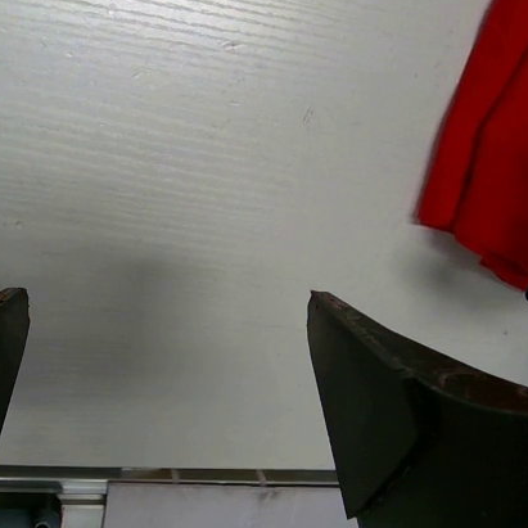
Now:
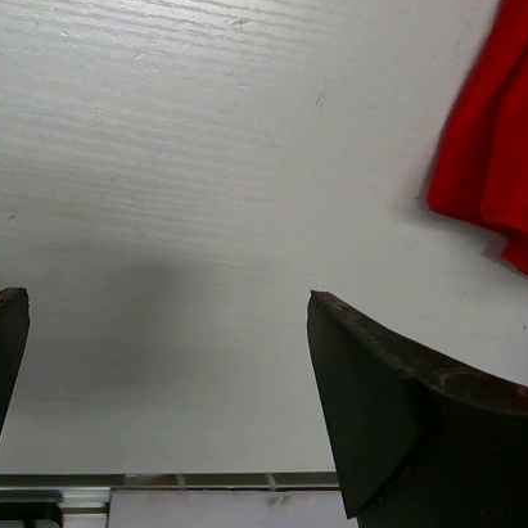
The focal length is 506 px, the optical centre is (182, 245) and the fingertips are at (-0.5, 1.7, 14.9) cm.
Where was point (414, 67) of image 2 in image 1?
[397, 87]
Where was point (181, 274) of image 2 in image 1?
[175, 277]
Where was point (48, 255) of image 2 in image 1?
[48, 257]
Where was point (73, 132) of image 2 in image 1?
[76, 145]
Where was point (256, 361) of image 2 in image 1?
[245, 361]
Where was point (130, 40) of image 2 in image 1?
[130, 60]
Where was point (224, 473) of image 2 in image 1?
[216, 468]
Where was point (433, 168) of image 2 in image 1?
[420, 183]
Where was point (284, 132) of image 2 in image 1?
[273, 146]
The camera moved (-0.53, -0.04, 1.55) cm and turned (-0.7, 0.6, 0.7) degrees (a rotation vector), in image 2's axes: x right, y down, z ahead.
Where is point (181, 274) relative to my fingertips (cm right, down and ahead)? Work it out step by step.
Match in image 1: (175, 277)
Lens distortion: small
With the camera's turn undone = (175, 277) rotated by (0.7, -0.6, -0.7) degrees = (170, 271)
Parallax in x = 170 - 181 = -11 px
Pixels from centre = 170 - 182 = -12 px
Depth = (focal length × move right - pixels from centre × move ahead) / parallax = (506 × (-0.53) - (-12) × 1.55) / (-11) = (-268.18 - (-18.6)) / (-11) = -249.58 / (-11) = 22.7 cm
Right of the camera = (x - centre x) × depth / focal length = (181 - 182) × 22.7 / 506 = 0.0 cm
Down from the camera = (y - centre y) × depth / focal length = (274 - 245) × 22.7 / 506 = 1.3 cm
Offset = (right, down, depth) - fingertips = (0.0, 1.3, 22.7) - (-0.5, 1.7, 14.9) = (0.5, -0.4, 7.8) cm
Is that point where the fingertips would close? no
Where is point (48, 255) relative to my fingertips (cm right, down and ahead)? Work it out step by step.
Match in image 1: (48, 257)
Lens distortion: small
With the camera's turn undone = (48, 257) rotated by (0.7, -0.6, -0.7) degrees = (42, 253)
Parallax in x = 42 - 48 = -6 px, too small to triangulate
Estimated depth ≈ 22.0 cm
Right of the camera = (x - centre x) × depth / focal length = (48 - 182) × 22.0 / 506 = -5.8 cm
Down from the camera = (y - centre y) × depth / focal length = (255 - 245) × 22.0 / 506 = 0.4 cm
Offset = (right, down, depth) - fingertips = (-5.8, 0.4, 22.0) - (-0.5, 1.7, 14.9) = (-5.3, -1.3, 7.1) cm
Is that point where the fingertips would close? no
